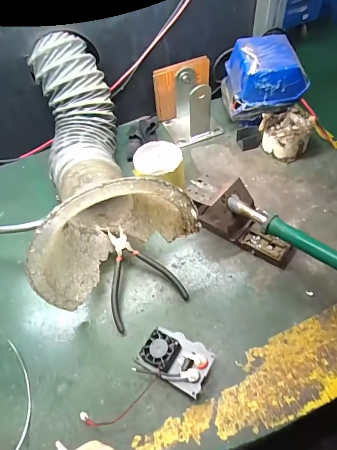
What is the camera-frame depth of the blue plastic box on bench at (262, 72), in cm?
63.2
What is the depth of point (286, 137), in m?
0.583
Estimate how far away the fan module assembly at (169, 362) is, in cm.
41.2
